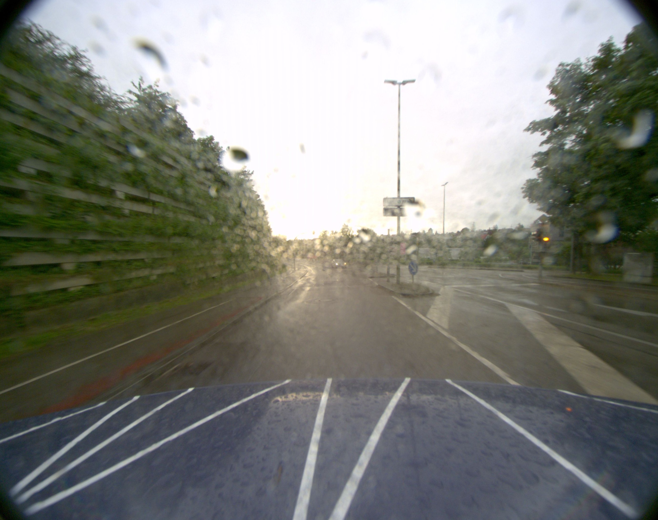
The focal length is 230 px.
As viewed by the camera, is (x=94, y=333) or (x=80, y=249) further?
(x=80, y=249)

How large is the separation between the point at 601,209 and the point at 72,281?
76.6 feet

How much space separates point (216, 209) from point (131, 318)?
11.3m

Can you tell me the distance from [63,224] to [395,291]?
1068cm

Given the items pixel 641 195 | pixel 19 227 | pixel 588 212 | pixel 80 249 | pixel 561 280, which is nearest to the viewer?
pixel 19 227

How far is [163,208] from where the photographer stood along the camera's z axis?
9.48 meters

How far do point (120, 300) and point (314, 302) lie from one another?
235 inches

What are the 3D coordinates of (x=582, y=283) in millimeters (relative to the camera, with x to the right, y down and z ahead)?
(13332, 1111, 12215)

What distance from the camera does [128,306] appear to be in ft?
22.4

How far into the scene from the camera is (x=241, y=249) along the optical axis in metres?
18.9

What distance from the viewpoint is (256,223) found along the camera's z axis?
23898 millimetres

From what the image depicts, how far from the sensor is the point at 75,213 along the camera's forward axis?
585cm

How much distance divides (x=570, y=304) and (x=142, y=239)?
14.6 metres

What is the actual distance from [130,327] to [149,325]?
391 millimetres

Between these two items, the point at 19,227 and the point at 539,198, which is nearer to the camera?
the point at 19,227

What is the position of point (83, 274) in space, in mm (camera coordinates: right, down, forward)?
(-6328, 308, 5926)

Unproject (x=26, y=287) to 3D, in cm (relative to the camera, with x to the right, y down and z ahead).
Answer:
(-621, 51, 473)

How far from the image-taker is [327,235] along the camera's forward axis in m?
72.9

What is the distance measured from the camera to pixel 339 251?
63.9m

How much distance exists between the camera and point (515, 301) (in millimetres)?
8245

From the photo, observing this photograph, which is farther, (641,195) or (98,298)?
(641,195)

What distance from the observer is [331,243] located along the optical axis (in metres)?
66.4

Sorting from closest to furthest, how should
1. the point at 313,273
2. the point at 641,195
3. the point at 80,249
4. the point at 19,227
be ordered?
the point at 19,227
the point at 80,249
the point at 641,195
the point at 313,273
